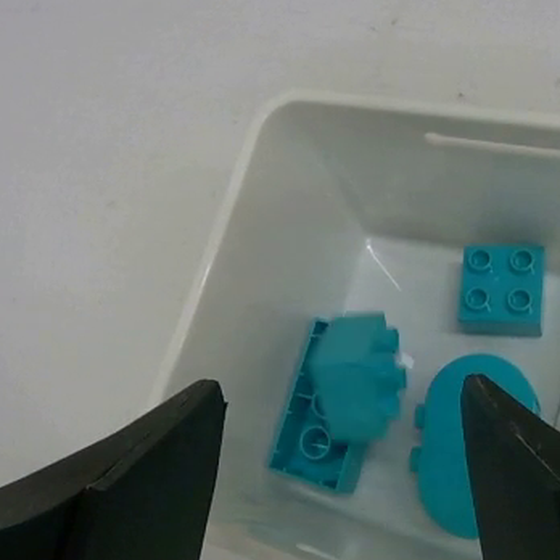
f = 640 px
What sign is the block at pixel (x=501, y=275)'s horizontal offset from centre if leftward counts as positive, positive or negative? Negative
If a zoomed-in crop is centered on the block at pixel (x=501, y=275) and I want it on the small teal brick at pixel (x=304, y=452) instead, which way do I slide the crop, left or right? Left
